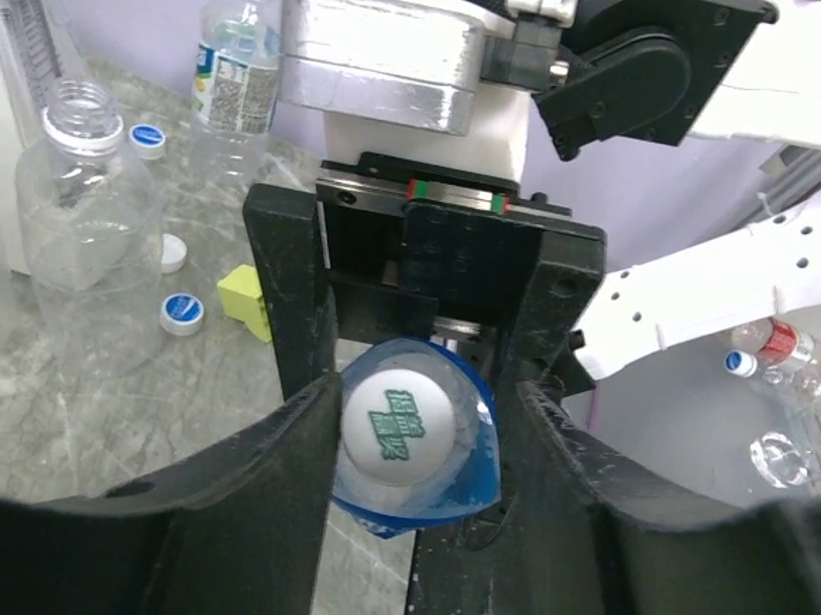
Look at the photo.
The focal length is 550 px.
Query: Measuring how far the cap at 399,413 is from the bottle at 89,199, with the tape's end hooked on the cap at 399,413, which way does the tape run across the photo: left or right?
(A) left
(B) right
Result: A
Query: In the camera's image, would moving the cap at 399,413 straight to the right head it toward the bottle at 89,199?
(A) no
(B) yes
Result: A
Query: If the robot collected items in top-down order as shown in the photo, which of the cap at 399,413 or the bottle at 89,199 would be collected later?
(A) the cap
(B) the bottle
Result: A
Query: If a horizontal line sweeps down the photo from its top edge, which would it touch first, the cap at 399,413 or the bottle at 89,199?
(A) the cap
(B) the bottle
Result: B
